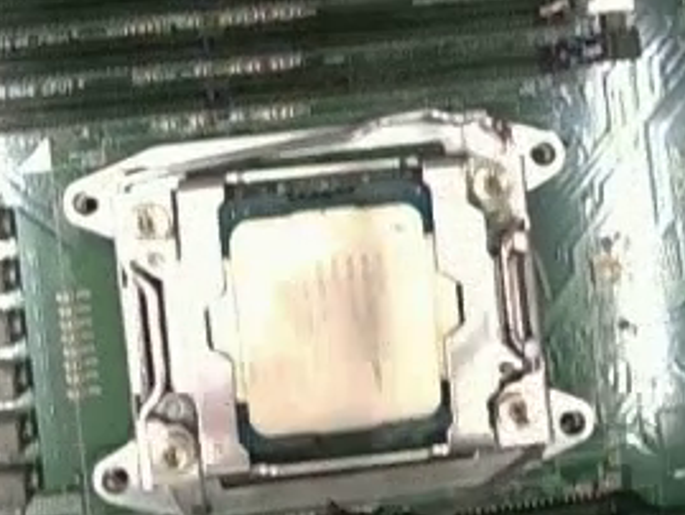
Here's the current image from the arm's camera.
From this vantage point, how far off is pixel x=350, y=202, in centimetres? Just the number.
20.4
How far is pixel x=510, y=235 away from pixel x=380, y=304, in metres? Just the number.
0.030
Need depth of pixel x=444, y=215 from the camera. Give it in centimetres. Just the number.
20.5
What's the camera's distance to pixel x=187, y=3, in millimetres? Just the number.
202
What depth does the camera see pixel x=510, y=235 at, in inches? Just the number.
8.2
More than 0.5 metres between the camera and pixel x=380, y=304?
No.
